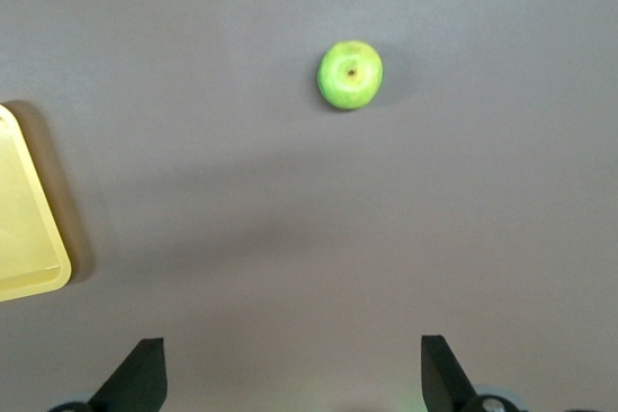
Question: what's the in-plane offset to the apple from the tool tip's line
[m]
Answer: Right 0.046 m; up 0.147 m

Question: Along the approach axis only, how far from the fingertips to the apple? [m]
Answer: 0.353 m

